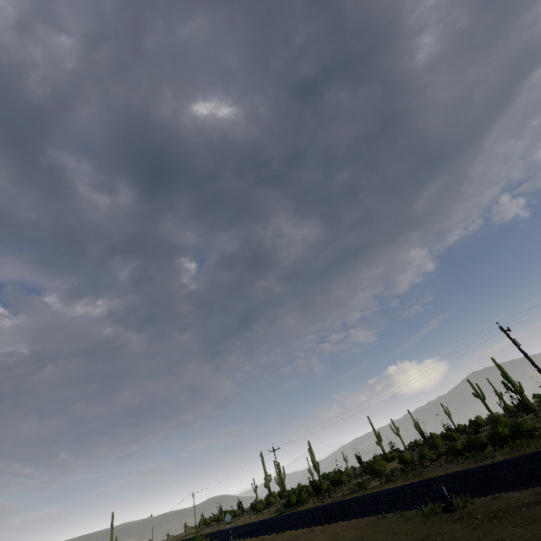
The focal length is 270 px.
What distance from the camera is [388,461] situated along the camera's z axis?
5181 centimetres

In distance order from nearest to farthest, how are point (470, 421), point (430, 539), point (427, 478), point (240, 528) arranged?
point (430, 539) < point (427, 478) < point (240, 528) < point (470, 421)

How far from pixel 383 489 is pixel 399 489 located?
15.3ft

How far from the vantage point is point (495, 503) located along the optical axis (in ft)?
39.1

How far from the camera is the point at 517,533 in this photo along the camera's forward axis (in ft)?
29.1

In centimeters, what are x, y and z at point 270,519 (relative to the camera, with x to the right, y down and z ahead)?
(-6, 3399, 3694)

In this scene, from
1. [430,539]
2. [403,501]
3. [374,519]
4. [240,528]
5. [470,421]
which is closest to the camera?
[430,539]

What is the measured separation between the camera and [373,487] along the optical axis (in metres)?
29.6

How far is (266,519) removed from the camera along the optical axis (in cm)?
3850

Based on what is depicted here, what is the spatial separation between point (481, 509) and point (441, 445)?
34.4 m

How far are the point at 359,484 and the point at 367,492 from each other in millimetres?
3752

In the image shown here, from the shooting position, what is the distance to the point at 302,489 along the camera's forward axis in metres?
44.7

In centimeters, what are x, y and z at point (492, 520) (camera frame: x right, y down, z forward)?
(861, 970, 1050)

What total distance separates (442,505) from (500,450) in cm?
1200

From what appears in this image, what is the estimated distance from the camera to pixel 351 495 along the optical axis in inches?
1193

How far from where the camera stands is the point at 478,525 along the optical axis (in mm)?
10594

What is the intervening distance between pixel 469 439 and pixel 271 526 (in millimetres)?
22814

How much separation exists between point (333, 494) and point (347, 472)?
2164 cm

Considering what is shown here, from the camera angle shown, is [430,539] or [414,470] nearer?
[430,539]

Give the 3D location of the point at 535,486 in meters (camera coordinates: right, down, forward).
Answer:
(11.58, 9.44, 11.82)

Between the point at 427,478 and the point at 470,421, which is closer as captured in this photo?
the point at 427,478

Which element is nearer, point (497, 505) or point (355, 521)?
point (497, 505)

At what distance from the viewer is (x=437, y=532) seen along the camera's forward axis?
11.4 meters
